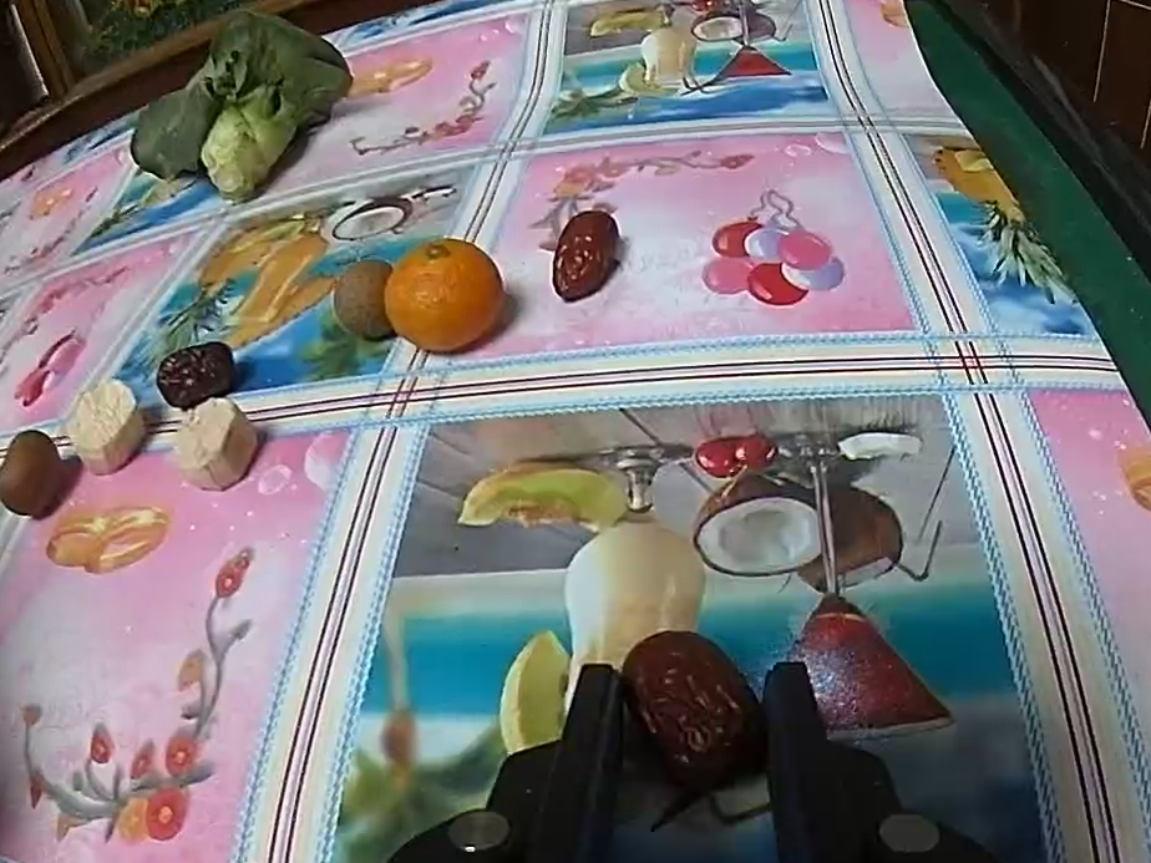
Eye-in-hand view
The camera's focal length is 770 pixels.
<question>Pulled directly away from the camera, would the brown fruit at (698, 707) lead the way ahead of the orange at (442, 297)?</question>
<answer>No.</answer>
<question>When the brown fruit at (698, 707) is pulled away from the orange at (442, 297), which side of the brown fruit at (698, 707) goes first, right or left?</question>
<answer>Right.</answer>
<question>A tray lid slides in from the camera's right side. Which is hidden last: the brown fruit at (698, 707) or the orange at (442, 297)?</question>
<answer>The orange.</answer>
<question>Applying a synthetic depth-of-field filter focused right near the lens, which would lose more detail, the brown fruit at (698, 707) or the orange at (442, 297)?</question>
<answer>The orange.</answer>
